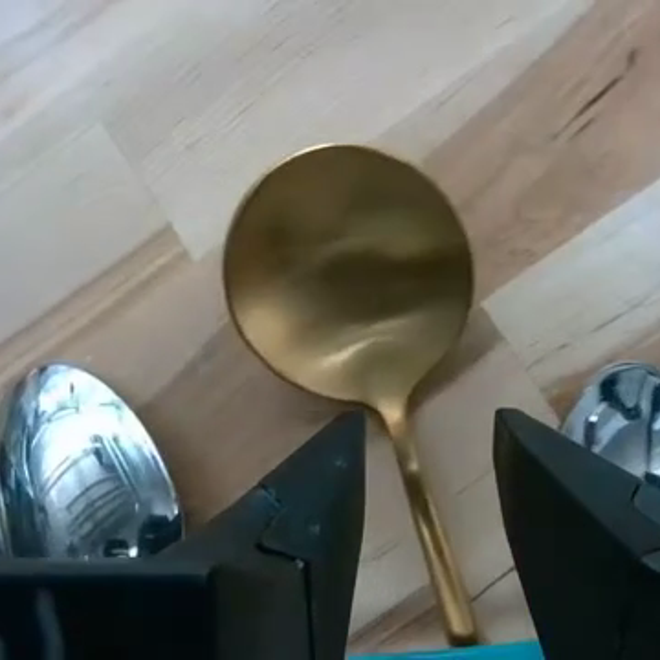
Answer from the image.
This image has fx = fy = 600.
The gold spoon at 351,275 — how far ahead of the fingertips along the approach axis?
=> Estimated 2.1 cm.
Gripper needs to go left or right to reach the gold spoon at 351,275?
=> Left.
